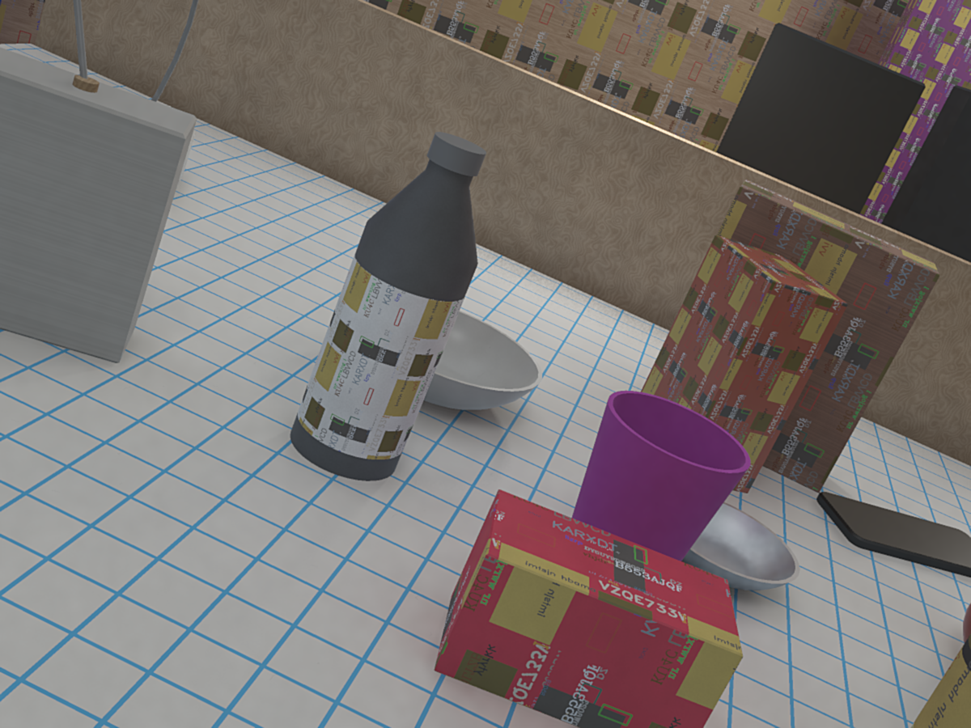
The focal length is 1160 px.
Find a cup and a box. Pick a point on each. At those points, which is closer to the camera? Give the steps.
Cup: pixel (655, 479), depth ≈ 62.1 cm
Box: pixel (745, 344), depth ≈ 82.2 cm
Comparison: 62.1 < 82.2
Closer to the camera: cup
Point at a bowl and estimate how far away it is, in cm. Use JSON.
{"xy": [743, 552], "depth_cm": 77.3}
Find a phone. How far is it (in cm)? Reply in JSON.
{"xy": [899, 534], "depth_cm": 90.8}
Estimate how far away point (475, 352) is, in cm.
88.9
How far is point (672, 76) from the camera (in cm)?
339.3
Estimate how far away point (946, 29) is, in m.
3.075
